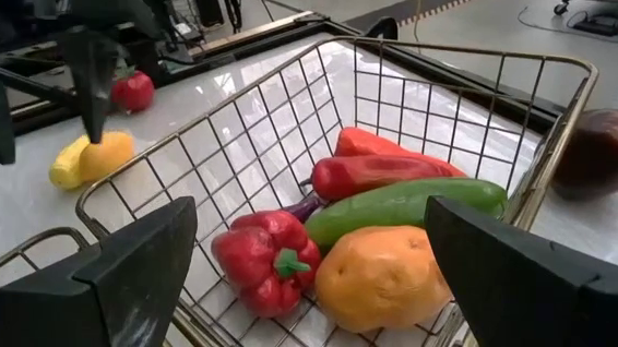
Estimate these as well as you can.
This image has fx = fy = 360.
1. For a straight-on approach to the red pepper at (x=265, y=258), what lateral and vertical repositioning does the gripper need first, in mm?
Left by 19 millimeters, then down by 101 millimeters
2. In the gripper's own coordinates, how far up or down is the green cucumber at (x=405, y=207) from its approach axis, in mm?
Down by 83 millimeters
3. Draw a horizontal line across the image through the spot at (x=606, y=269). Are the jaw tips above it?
Yes
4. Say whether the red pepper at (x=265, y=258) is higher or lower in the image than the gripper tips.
Lower
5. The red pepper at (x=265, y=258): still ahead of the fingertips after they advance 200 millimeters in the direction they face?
No
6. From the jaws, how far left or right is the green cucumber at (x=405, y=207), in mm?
Right by 89 millimeters
